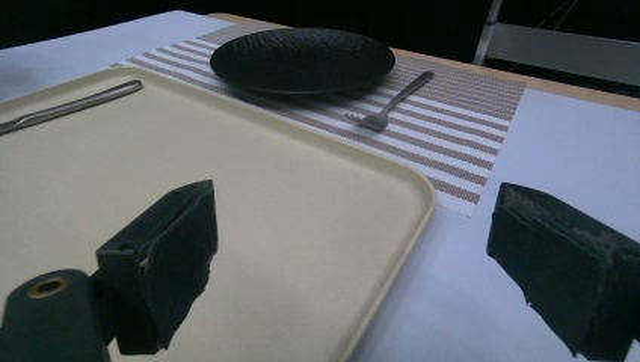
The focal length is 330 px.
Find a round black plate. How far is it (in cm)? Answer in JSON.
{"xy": [301, 61], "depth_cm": 40.0}
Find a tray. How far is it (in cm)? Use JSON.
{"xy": [325, 207], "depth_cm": 21.4}
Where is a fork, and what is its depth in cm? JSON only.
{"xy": [376, 121], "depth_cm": 29.5}
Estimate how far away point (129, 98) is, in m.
0.330
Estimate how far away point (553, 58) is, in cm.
141.0
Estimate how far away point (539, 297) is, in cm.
7.7
